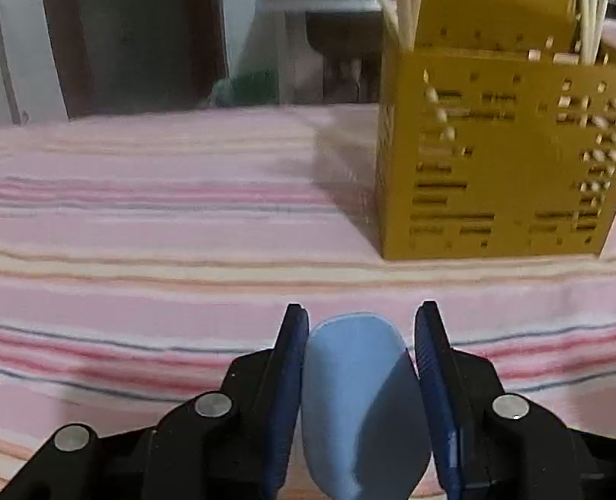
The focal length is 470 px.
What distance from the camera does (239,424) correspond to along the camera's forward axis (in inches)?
3.03

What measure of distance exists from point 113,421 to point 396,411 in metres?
0.157

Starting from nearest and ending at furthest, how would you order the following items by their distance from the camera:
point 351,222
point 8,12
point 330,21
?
point 351,222
point 330,21
point 8,12

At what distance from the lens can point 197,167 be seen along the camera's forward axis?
0.361 metres

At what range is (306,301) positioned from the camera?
0.257 m

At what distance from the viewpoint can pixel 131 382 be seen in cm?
21.9

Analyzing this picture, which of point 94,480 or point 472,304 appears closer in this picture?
point 94,480

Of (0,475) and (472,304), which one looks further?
(472,304)

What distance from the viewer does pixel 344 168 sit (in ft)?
1.161

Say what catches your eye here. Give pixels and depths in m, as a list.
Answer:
- tabletop [94, 251]: 0.290 m
- spoon [364, 404]: 0.103 m
- holder [505, 152]: 0.230 m

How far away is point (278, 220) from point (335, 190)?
0.052 meters

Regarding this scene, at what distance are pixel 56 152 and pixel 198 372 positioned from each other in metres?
0.282

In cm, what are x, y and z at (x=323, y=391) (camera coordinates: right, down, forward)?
(0.3, 3.3, 10.6)

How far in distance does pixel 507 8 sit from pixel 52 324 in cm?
33.5

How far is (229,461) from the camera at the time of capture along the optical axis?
7.0 cm

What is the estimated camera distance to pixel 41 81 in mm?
1510

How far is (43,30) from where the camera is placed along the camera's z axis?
1.381 m

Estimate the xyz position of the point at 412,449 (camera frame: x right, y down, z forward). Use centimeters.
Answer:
(2.3, 4.7, 10.1)
